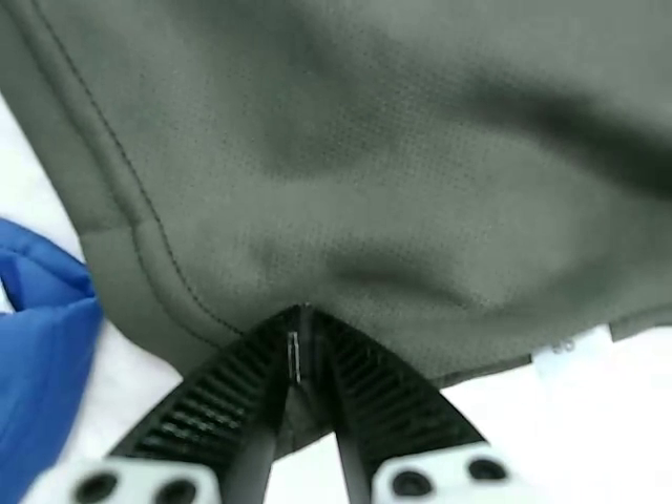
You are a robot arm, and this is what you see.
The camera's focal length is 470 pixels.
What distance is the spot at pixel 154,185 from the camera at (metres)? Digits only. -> 0.115
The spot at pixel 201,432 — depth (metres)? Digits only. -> 0.081
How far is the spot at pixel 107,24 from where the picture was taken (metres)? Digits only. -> 0.110
